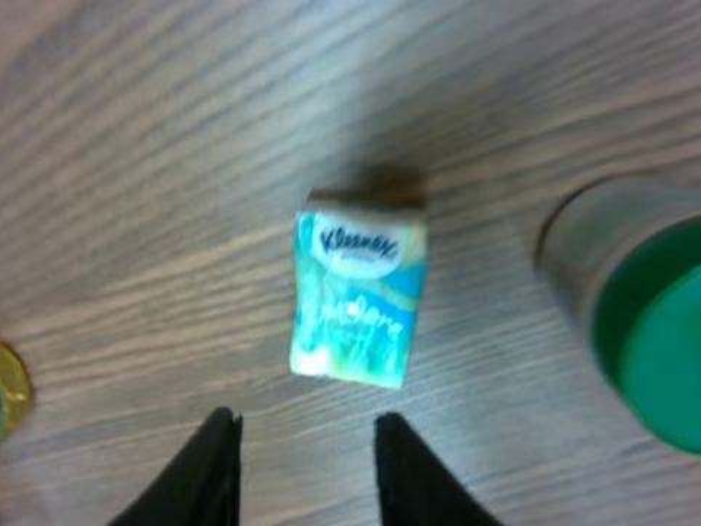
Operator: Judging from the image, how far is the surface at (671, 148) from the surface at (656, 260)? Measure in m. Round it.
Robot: 0.08 m
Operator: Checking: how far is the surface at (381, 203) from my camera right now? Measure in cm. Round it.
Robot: 20 cm
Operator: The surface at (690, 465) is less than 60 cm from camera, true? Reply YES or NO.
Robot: YES
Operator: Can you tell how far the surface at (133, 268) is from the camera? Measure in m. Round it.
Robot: 0.23 m
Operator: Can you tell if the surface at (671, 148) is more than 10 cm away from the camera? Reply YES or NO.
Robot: YES
